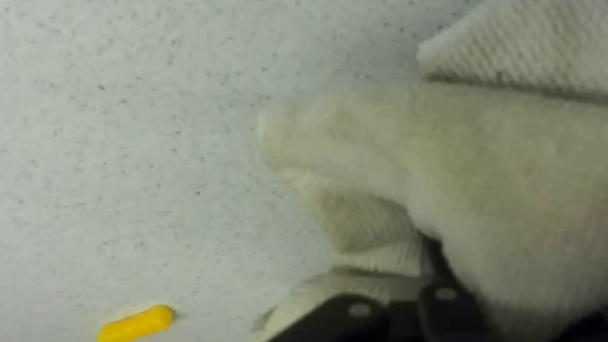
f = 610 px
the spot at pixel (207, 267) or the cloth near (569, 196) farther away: the spot at pixel (207, 267)
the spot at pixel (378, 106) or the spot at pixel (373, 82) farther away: the spot at pixel (373, 82)
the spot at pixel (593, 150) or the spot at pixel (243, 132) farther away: the spot at pixel (243, 132)
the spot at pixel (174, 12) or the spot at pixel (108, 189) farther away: the spot at pixel (108, 189)
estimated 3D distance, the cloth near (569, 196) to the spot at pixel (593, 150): 1 cm
